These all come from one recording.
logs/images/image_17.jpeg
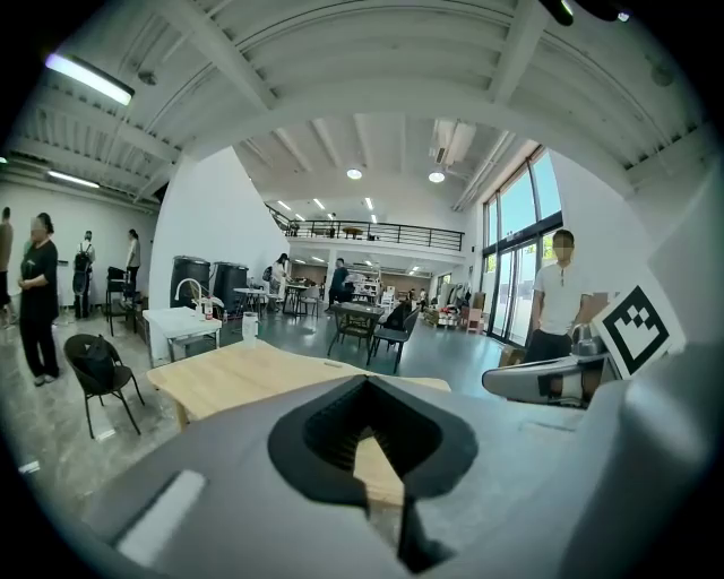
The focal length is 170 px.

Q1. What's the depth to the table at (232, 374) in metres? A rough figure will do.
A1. 0.6

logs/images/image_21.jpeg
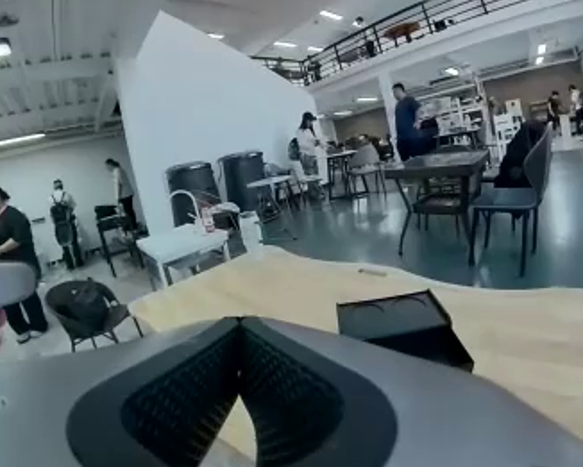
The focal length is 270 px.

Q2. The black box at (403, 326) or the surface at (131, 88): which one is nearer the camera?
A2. black box at (403, 326)

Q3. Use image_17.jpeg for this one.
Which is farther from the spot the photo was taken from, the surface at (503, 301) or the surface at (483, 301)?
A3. surface at (483, 301)

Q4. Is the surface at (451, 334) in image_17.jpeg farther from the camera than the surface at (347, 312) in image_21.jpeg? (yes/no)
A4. Yes

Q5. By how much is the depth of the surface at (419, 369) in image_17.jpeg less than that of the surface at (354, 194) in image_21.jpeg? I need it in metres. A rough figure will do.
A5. 2.3

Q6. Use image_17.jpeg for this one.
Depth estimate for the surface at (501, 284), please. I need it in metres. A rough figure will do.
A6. 3.8

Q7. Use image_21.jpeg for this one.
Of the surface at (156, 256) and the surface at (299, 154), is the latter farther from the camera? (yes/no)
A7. Yes

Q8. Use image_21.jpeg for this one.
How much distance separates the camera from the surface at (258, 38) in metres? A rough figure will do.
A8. 7.1

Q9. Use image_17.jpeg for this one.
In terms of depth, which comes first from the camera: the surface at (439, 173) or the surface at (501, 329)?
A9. surface at (501, 329)

